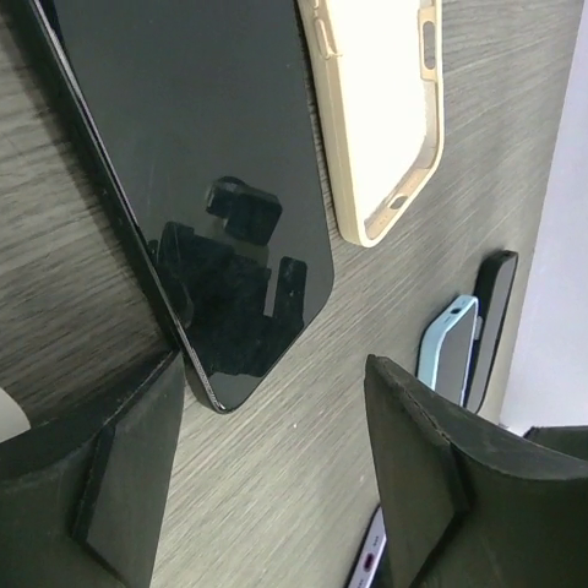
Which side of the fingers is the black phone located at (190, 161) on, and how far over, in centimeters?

Left by 1.8cm

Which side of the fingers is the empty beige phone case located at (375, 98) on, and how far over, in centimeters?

Right by 3.6cm

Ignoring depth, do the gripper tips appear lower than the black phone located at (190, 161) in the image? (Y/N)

Y

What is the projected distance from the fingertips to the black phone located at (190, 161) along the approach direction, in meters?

0.021m

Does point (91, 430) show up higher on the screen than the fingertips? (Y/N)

N

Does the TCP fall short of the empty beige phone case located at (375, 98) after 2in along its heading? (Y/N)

Y

